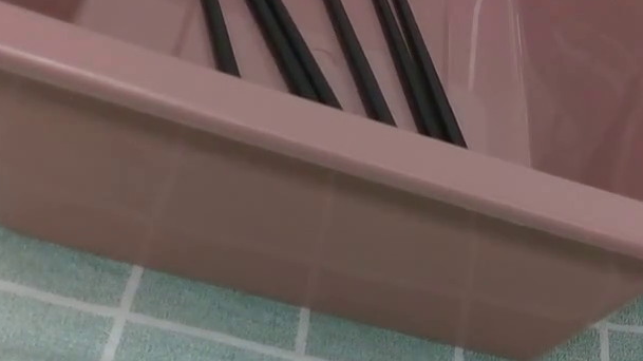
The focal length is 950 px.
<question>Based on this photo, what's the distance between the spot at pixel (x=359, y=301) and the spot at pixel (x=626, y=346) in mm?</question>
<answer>99 millimeters</answer>
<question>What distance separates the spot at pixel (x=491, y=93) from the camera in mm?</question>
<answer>381 millimeters</answer>
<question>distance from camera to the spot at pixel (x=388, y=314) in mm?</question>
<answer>269 millimeters</answer>
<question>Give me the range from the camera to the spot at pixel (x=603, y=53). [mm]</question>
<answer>340 millimeters</answer>
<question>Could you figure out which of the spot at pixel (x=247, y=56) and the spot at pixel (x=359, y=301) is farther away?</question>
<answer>the spot at pixel (x=247, y=56)</answer>
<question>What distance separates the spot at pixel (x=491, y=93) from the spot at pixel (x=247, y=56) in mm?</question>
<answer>100 millimeters</answer>
